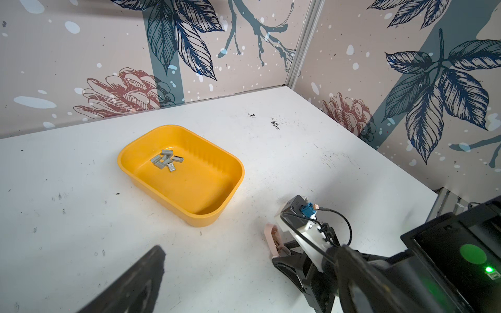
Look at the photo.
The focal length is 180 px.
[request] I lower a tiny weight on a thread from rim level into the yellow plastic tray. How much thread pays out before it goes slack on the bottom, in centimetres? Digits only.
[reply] 6.4
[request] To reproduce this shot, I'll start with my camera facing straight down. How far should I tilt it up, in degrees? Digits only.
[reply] 46
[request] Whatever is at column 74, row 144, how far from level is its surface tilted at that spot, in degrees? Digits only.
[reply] 0
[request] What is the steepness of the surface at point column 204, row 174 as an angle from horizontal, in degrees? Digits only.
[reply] 0
